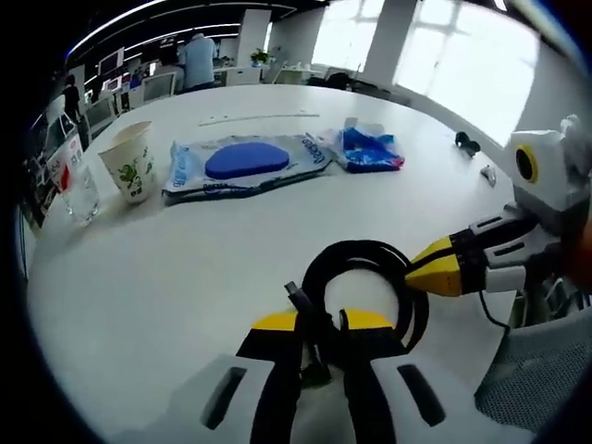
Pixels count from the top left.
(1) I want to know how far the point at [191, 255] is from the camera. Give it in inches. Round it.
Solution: about 6 inches
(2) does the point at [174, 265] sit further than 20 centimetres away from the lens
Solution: no
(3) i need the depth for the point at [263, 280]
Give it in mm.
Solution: about 141 millimetres
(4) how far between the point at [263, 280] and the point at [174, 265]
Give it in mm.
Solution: about 79 millimetres
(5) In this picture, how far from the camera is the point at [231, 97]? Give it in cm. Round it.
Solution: about 51 centimetres
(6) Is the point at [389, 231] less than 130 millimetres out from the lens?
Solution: no
